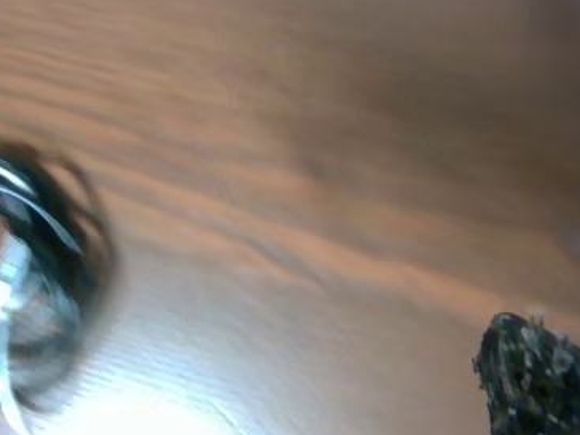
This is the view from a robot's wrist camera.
The distance between the lens and the spot at pixel (235, 21) is 0.26 m.
Seen from the camera, the spot at pixel (7, 301) lies at a depth of 0.23 m.
The spot at pixel (314, 39) appears at a camera distance of 0.26 m.
The camera sees the spot at pixel (262, 341) at a depth of 0.24 m.
